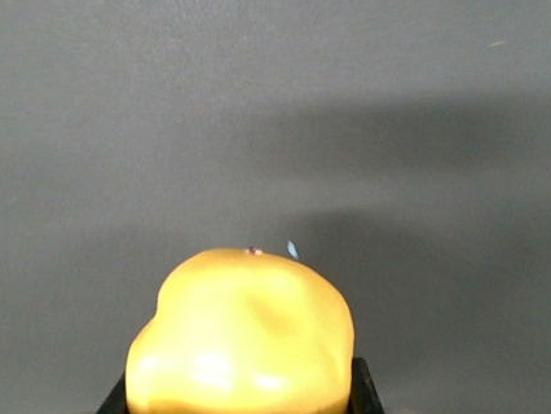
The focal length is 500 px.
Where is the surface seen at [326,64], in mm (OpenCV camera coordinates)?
(21, -57, 201)

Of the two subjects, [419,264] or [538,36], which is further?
[419,264]

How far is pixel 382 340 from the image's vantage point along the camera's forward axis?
0.234 metres

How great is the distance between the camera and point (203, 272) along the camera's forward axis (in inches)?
5.33

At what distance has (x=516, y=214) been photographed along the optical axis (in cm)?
21.3

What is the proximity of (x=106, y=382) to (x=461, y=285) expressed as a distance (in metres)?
0.180

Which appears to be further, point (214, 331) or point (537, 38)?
point (537, 38)

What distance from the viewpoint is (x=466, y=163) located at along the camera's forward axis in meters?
0.208

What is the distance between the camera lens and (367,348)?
236 mm

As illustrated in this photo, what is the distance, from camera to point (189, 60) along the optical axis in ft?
0.672

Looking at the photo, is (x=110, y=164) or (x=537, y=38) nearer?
(x=537, y=38)

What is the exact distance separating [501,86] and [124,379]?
0.174 metres

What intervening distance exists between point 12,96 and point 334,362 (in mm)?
177

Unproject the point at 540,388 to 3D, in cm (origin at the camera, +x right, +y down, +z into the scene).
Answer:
(12.7, 8.7, 23.6)

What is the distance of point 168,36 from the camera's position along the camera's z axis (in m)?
0.203

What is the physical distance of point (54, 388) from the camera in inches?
10.08

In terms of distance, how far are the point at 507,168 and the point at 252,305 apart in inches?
5.35

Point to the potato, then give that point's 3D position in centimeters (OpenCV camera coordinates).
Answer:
[242,384], at (-0.8, 4.3, 12.0)
